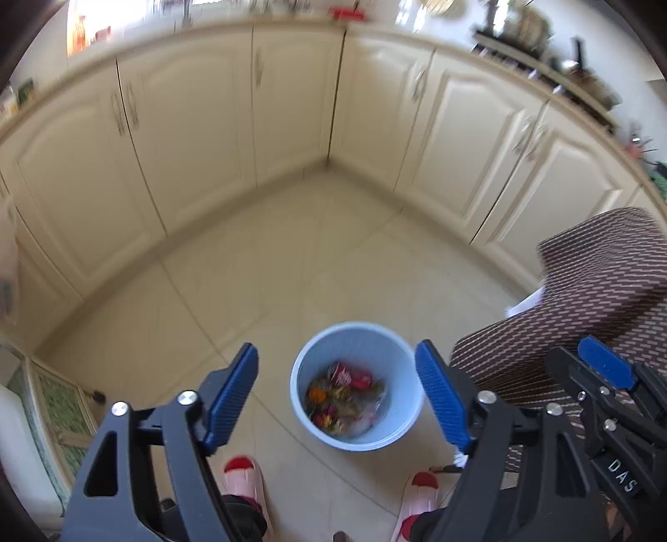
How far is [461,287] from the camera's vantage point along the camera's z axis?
0.936 meters

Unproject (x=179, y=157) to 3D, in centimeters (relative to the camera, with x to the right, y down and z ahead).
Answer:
(-51.2, -39.8, 66.1)

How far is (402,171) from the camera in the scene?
1.005 metres

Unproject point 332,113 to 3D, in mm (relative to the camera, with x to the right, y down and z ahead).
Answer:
(-18, -785, 1034)

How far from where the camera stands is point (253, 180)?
0.988 metres

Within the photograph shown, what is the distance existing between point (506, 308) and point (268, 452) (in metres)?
1.013

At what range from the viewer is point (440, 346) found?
77.9cm

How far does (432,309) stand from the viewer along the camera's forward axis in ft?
2.830

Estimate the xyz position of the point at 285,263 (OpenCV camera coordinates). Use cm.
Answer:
(-18.0, -5.7, 90.3)

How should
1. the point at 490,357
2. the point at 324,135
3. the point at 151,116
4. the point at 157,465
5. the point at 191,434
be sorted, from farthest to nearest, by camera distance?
the point at 324,135 > the point at 151,116 > the point at 157,465 > the point at 490,357 > the point at 191,434

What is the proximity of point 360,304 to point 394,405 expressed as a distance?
38.6 centimetres

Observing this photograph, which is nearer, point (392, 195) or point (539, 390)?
point (539, 390)

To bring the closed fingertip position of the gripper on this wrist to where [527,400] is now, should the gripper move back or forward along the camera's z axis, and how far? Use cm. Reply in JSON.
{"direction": "forward", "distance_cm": 15.4}

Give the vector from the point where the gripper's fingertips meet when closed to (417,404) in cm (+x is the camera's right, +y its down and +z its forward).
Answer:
(15.1, 19.5, 28.6)

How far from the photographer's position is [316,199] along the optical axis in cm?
113.8

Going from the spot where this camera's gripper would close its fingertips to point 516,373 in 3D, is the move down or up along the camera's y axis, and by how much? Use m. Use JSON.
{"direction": "down", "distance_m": 0.111}

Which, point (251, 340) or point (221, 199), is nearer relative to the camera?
point (251, 340)

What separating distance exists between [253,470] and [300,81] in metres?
1.285

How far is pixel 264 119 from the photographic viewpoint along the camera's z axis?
81.1 cm

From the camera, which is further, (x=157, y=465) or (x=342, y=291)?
(x=342, y=291)

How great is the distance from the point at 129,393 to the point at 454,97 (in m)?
1.435

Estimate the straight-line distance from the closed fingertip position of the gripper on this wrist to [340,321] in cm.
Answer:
67.4

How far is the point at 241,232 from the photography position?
3.176 feet

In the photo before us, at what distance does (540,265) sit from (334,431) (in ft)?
3.018

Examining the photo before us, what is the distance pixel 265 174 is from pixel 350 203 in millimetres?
409

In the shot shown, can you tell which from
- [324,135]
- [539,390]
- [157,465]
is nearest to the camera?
[539,390]

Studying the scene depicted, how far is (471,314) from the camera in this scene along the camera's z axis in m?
0.866
